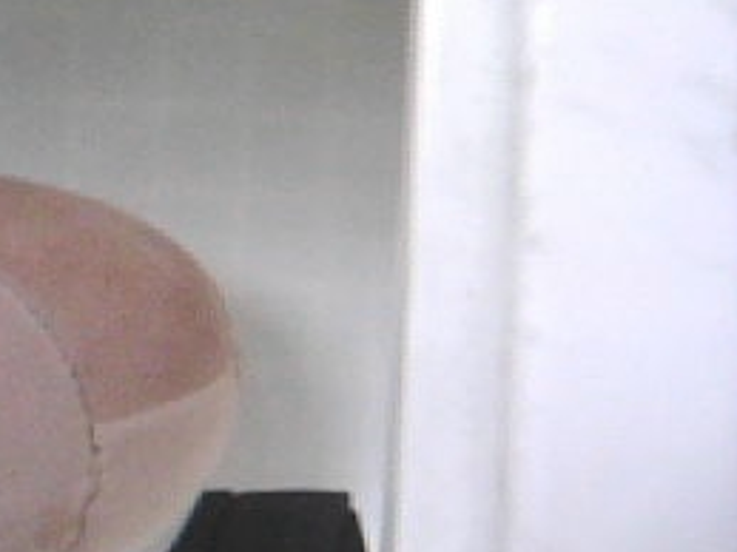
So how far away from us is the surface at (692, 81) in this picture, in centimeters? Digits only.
9.3
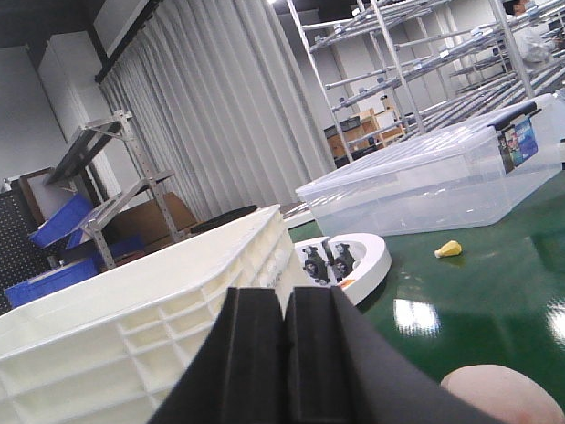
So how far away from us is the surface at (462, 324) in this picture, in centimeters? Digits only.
55.5
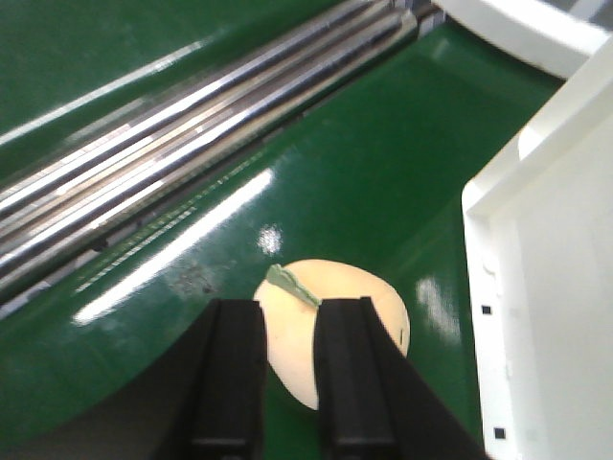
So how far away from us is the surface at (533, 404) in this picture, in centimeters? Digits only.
27.4
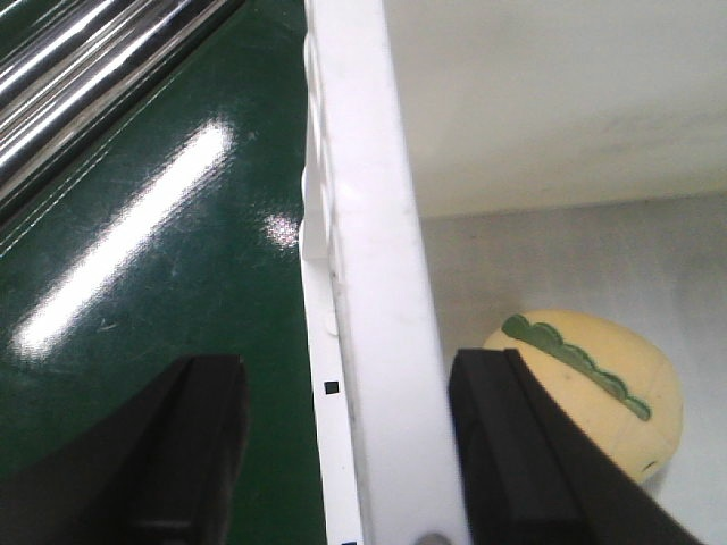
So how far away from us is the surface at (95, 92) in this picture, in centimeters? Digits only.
35.8
